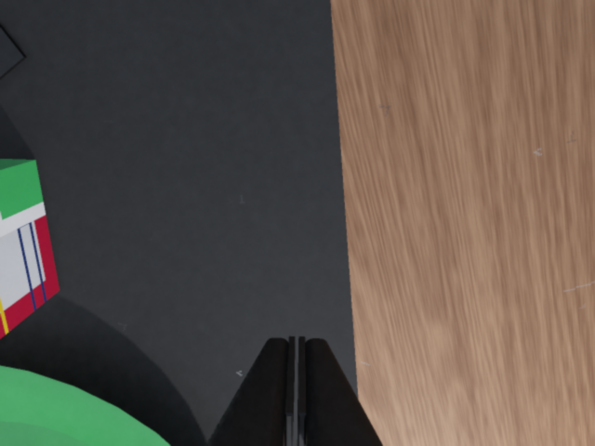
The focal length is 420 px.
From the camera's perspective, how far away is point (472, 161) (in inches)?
6.88

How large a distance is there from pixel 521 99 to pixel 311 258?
109 millimetres

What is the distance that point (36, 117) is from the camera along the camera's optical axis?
177 millimetres

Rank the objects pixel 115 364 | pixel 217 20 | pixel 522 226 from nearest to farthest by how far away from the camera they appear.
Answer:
pixel 217 20
pixel 522 226
pixel 115 364

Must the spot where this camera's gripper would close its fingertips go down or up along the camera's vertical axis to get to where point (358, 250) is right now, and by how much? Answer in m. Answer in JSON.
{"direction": "up", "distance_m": 0.022}

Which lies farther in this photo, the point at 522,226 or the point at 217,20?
the point at 522,226

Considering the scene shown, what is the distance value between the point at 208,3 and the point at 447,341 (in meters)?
0.184

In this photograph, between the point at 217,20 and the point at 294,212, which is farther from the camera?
the point at 294,212

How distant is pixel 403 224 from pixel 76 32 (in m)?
0.156

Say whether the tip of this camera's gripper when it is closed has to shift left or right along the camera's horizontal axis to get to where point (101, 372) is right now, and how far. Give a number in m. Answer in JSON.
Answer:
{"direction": "left", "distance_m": 0.103}

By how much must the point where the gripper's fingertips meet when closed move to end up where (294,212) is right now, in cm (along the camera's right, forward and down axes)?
(-0.1, 7.5, -3.9)

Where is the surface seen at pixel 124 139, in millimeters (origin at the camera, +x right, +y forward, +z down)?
(-74, 179, -36)

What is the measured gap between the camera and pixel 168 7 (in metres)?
0.161

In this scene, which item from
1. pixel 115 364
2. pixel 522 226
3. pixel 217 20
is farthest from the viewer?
pixel 115 364

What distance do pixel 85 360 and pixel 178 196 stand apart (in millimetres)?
106

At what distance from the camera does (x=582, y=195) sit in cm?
17.7

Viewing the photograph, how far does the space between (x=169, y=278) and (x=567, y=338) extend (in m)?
0.193

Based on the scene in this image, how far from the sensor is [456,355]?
0.677ft

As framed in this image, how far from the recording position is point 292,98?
0.170m

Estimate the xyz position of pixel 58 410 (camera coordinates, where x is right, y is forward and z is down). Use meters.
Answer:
(-0.123, 0.214, 0.096)

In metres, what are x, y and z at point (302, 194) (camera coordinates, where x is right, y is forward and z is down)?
(0.002, 0.183, -0.012)

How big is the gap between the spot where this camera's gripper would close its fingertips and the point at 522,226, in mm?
127

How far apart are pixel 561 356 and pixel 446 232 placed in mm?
89

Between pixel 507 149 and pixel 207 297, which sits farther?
pixel 207 297

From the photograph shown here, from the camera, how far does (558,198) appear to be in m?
0.178

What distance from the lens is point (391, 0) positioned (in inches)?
6.16

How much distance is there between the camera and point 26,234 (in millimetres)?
179
